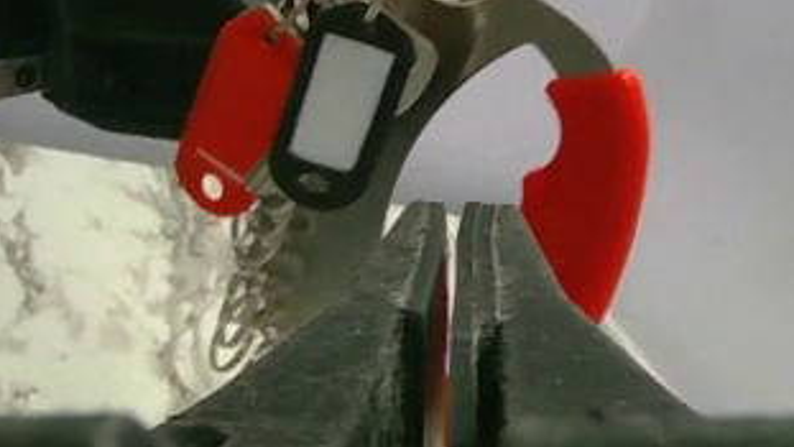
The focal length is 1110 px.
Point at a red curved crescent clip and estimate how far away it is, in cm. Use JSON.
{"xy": [580, 200], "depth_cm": 22.0}
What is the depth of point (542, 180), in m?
0.224
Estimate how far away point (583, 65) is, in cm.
21.3
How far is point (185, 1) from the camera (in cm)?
25.2
